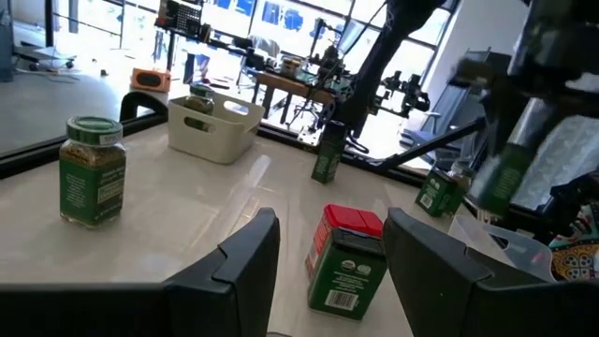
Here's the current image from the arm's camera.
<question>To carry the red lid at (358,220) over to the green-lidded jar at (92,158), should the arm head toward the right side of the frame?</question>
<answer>no</answer>
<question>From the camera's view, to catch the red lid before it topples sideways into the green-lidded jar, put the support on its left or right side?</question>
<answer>left</answer>
